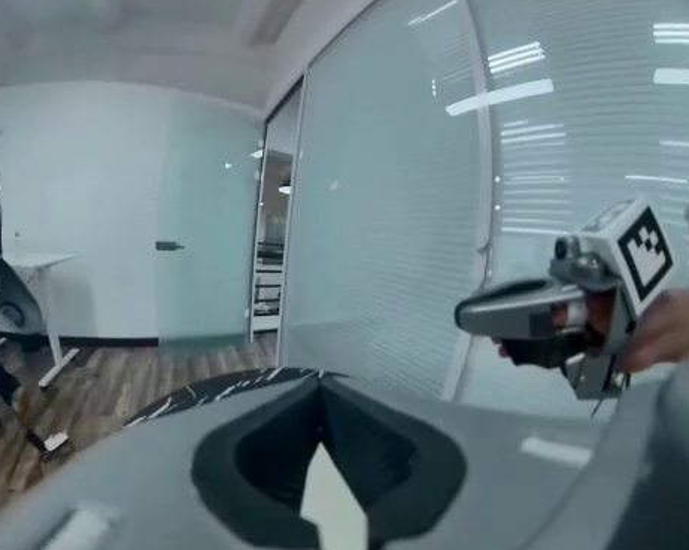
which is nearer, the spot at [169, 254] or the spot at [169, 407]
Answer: the spot at [169, 407]
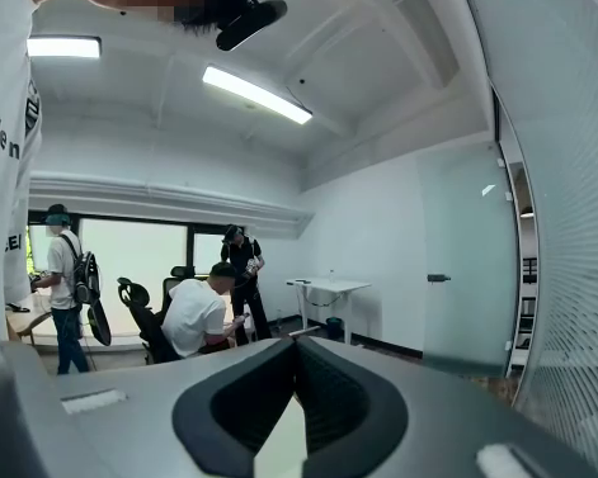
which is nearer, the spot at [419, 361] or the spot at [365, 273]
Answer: the spot at [419, 361]
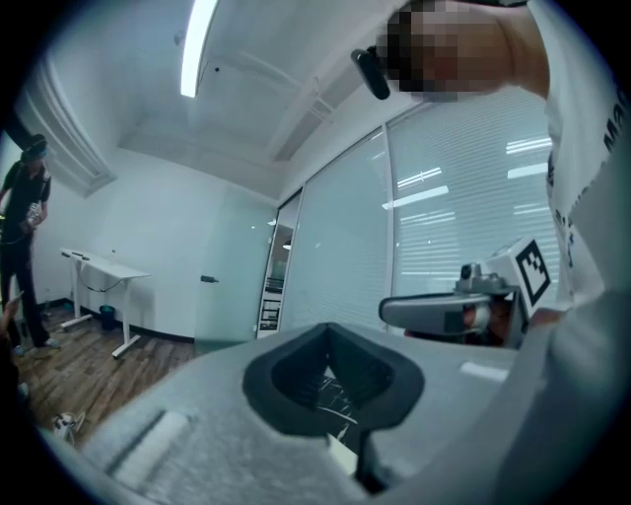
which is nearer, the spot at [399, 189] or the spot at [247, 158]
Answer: the spot at [399, 189]
